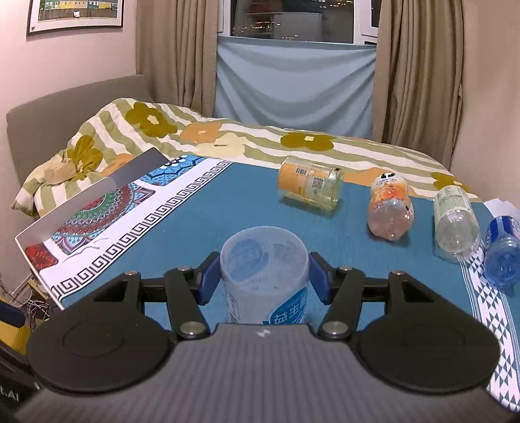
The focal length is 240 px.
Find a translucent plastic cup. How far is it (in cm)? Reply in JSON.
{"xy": [264, 262], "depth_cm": 14.3}
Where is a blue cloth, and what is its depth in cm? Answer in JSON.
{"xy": [307, 86], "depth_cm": 148.5}
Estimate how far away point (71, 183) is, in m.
0.801
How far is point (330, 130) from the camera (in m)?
1.591
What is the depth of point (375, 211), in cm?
26.4
